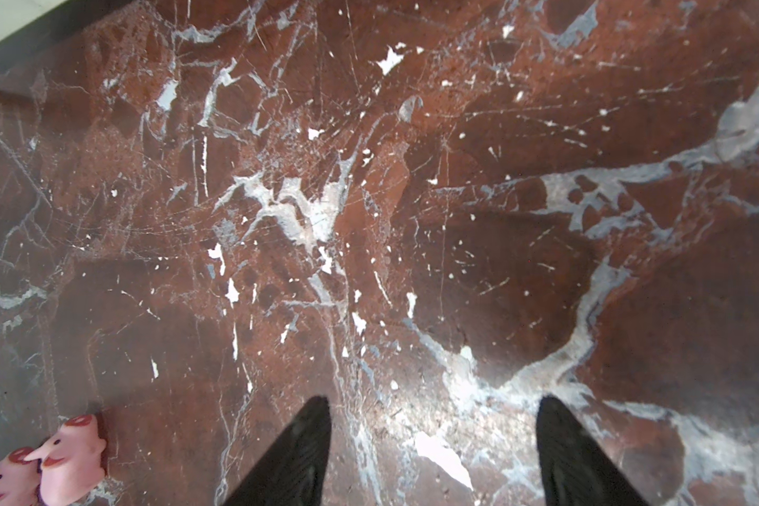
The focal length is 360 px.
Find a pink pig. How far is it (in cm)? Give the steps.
Location: (68, 454)
Endpoints: (52, 436), (89, 491)
Size in pixels = sqrt((89 - 52)^2 + (491 - 436)^2) = 66 px
True size ≈ 4.1 cm
Depth = focal length * true size / size in pixels = 360 * 4.1 / 66 = 22.4 cm
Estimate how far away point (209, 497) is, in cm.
19.8
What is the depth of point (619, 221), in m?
0.121
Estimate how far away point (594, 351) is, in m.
0.123
